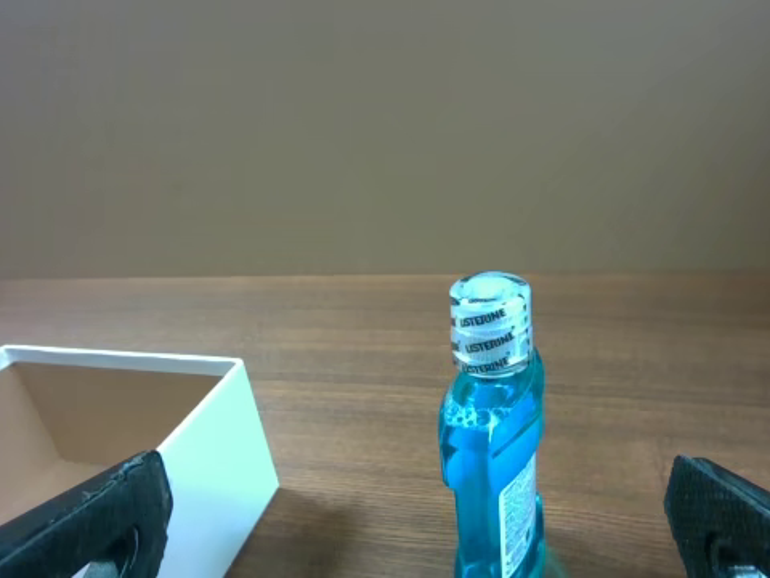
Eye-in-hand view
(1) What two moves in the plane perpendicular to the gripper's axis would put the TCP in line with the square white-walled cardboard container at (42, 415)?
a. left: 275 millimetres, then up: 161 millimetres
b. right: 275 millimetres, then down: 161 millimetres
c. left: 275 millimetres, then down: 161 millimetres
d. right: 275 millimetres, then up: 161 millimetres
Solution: c
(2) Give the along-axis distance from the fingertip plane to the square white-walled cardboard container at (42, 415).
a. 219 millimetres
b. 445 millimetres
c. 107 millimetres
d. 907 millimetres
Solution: a
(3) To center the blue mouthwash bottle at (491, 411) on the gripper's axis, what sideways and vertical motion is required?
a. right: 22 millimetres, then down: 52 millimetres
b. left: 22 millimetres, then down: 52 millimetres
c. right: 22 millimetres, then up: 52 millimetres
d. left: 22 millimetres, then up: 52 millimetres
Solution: a
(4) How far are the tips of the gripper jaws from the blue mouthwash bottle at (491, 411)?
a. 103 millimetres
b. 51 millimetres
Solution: a
